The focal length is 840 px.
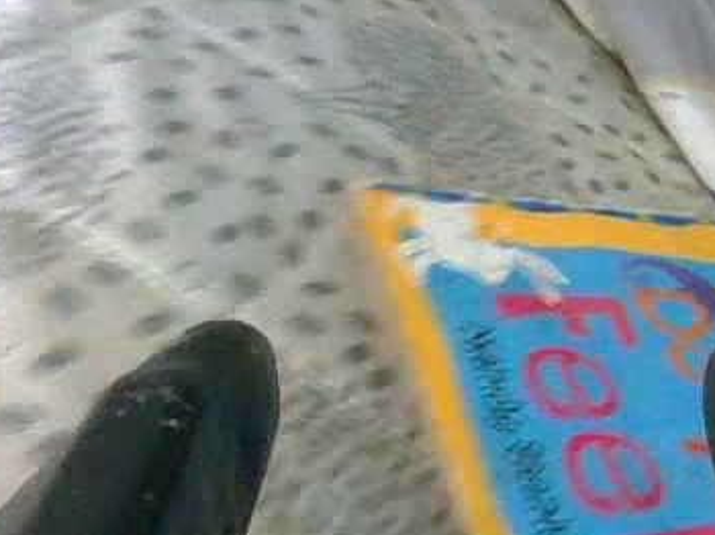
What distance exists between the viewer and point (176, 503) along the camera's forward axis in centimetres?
6.7

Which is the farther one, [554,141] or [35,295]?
[554,141]

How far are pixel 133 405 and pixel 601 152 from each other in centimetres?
26.0

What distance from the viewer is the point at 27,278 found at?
0.620ft

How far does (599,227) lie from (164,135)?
13.4 centimetres

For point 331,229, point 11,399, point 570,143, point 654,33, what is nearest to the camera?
point 11,399

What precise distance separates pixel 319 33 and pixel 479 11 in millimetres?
86

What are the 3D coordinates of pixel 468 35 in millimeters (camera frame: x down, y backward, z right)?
(-92, -334, 45)

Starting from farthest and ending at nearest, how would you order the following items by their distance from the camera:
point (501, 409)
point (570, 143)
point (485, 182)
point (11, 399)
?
point (570, 143) → point (485, 182) → point (501, 409) → point (11, 399)

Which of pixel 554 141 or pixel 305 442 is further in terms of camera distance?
pixel 554 141

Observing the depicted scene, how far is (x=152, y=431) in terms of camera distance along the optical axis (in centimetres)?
7.2

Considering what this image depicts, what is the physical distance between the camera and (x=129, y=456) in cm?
6.9

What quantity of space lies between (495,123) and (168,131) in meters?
0.116

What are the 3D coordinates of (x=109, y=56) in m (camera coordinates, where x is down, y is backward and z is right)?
(-0.061, -0.254, -0.072)

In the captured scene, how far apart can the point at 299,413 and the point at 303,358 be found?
0.016 metres

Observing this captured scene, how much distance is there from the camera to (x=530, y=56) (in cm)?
33.8

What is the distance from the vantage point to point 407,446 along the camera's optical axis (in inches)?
7.24

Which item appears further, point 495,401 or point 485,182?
point 485,182

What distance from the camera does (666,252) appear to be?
266mm

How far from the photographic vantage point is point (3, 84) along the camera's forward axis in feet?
0.761

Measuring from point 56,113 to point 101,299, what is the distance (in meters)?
0.065

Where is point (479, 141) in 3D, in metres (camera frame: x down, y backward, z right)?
(-0.042, -0.282, 0.041)

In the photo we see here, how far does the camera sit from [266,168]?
9.39 inches
